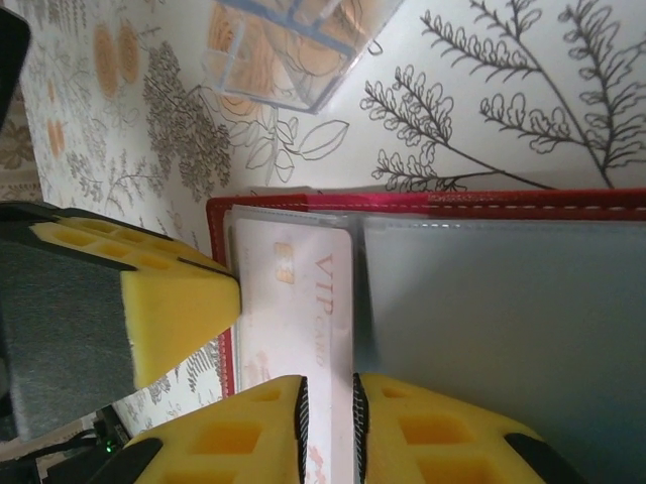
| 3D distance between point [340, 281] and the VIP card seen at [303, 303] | 1.8 cm |
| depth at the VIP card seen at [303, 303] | 10.5 cm |
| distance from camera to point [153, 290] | 10.9 cm |
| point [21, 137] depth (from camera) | 53.2 cm |
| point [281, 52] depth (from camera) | 11.2 cm |
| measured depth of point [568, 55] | 6.2 cm |
